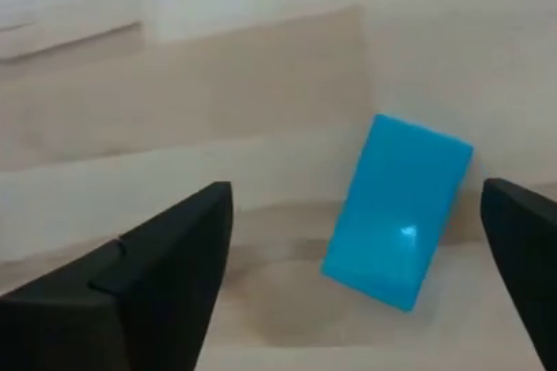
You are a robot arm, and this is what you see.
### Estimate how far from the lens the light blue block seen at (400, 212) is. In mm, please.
161

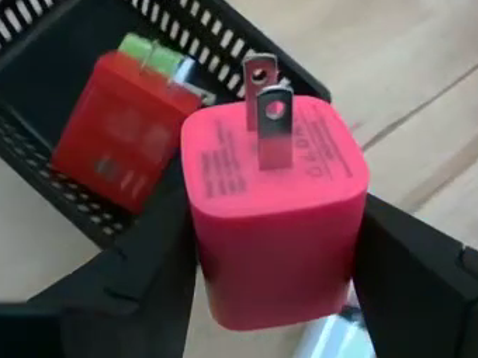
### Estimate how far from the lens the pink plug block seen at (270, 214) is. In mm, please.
74

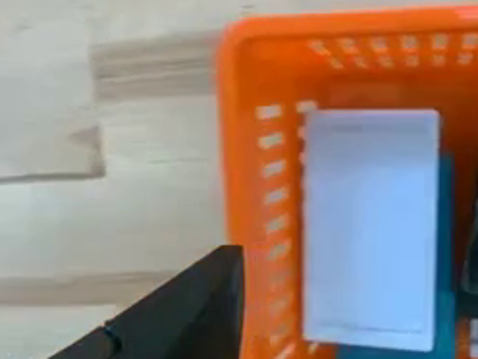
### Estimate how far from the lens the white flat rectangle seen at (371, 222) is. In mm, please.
163

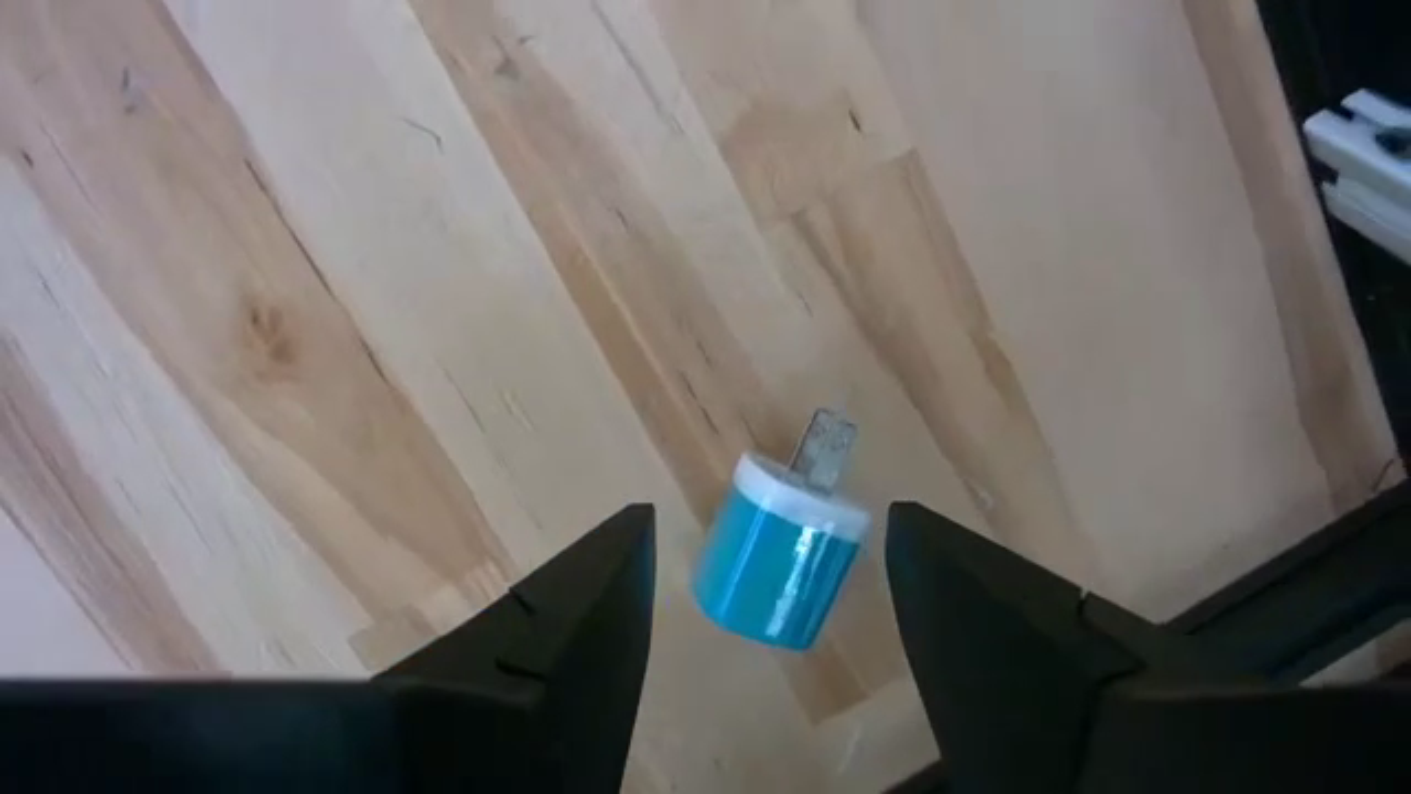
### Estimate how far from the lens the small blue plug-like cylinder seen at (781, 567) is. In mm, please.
149

